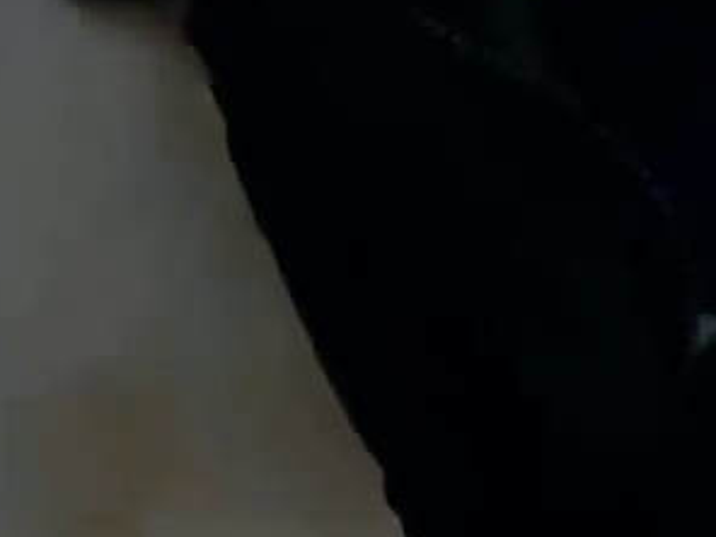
Now find how far point <189, 325> is from point <153, 419>. Answer in inches. Number only. 1.0
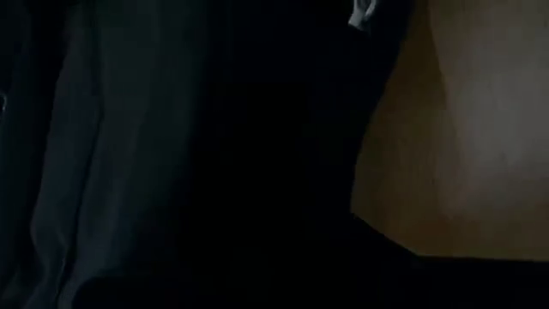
Now find how far point <529, 178> is from point <185, 51>. Answer in inches. Number only. 6.3
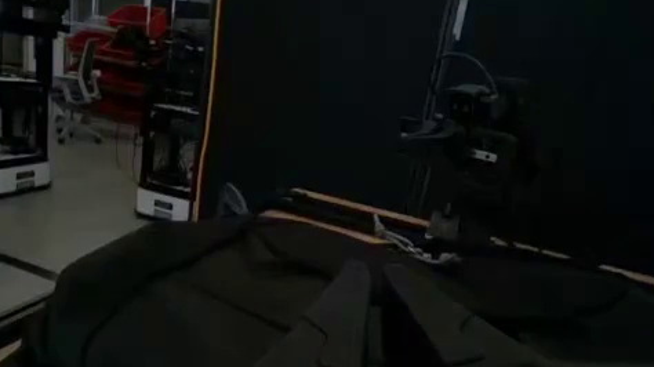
Now find how far point <32, 84> is from point <153, 77>. Answer in inches. Number only. 39.9
